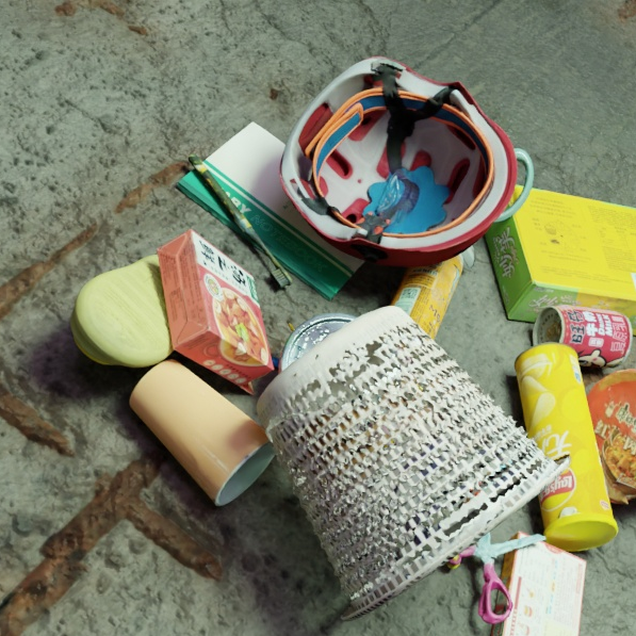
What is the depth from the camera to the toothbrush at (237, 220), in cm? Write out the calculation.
Opposite edges: (190, 155), (287, 286)
Actual size parallel to the image plane ~ 17.4 cm
Size in pixels = sqrt((287 - 190)**2 + (286 - 155)**2) = 163 px
Focal length ~ 980 px
Distance from the camera = focal length * actual size / size in pixels = 980 * 17.4 / 163 = 104.6 cm
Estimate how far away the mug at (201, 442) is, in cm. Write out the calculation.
Opposite edges: (150, 368), (251, 483)
Actual size parallel to the image plane ~ 13.5 cm
Size in pixels = sqrt((251 - 150)**2 + (483 - 368)**2) = 153 px
Distance from the camera = focal length * actual size / size in pixels = 980 * 13.5 / 153 = 86.5 cm
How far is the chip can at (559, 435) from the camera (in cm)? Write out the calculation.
Opposite edges: (538, 344), (586, 550)
Actual size parallel to the image plane ~ 21.8 cm
Size in pixels = sqrt((586 - 538)**2 + (550 - 344)**2) = 212 px
Distance from the camera = focal length * actual size / size in pixels = 980 * 21.8 / 212 = 100.8 cm
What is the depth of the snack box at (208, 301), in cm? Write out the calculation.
Opposite edges: (197, 232), (231, 382)
Actual size parallel to the image plane ~ 14.3 cm
Size in pixels = sqrt((231 - 197)**2 + (382 - 232)**2) = 154 px
Distance from the camera = focal length * actual size / size in pixels = 980 * 14.3 / 154 = 91.0 cm
